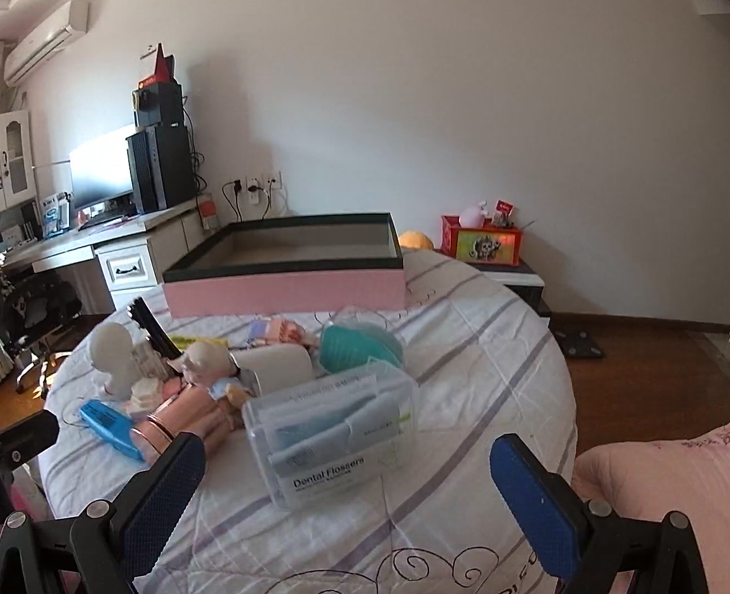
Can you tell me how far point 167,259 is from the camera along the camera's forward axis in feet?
3.900

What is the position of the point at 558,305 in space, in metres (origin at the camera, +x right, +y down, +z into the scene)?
(1.080, 0.016, 1.690)

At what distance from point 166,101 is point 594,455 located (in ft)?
5.814

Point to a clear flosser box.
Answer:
(335, 436)

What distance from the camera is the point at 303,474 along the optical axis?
0.154 meters

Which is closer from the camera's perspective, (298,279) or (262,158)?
(298,279)

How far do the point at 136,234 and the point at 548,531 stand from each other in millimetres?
1381

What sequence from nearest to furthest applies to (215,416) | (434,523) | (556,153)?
(434,523), (215,416), (556,153)

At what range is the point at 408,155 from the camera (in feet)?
4.710

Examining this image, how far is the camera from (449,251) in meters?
1.407

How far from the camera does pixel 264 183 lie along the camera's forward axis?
59.15 inches

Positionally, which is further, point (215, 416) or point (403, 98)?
point (403, 98)

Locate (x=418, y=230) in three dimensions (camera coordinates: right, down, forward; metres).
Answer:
(0.251, -0.317, 1.575)

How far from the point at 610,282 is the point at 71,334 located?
330.6 cm

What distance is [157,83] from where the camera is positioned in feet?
3.419

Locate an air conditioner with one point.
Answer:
(47, 40)

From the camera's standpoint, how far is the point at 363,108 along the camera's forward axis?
135.4 cm

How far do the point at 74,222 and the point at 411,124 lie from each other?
79.33 inches

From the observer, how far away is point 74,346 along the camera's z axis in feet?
5.044
